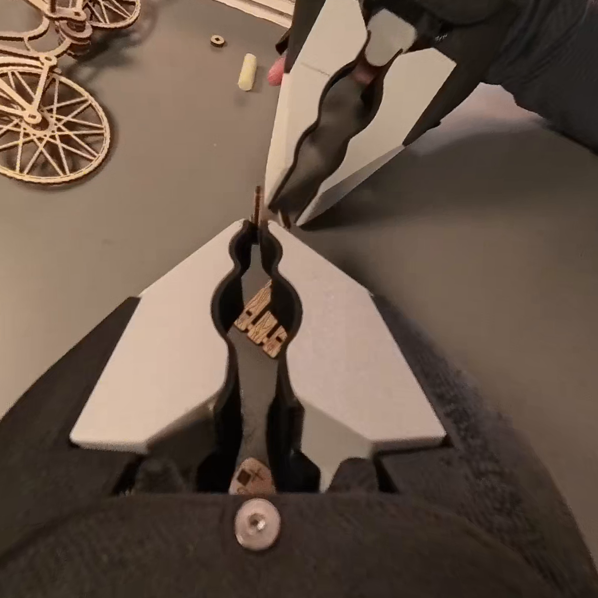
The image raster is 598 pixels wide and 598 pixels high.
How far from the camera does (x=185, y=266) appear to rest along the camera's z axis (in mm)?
104

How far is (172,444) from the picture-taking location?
0.214 ft

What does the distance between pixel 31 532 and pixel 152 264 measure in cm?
13.6

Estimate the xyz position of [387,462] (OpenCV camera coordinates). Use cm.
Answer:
(1.3, 2.6, 6.6)

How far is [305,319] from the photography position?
0.091 m

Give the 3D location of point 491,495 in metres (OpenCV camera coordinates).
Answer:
(0.028, 0.028, 0.063)

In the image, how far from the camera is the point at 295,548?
5.2 cm

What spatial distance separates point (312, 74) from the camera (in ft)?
0.564

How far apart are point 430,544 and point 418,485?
1.0 cm

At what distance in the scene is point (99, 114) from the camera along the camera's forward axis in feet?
0.614

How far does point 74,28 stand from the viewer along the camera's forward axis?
186mm

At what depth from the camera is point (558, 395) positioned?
215 mm

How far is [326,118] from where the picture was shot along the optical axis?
247 millimetres

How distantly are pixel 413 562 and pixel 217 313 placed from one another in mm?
59

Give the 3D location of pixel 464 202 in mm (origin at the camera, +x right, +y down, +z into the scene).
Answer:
(103, -64, 252)
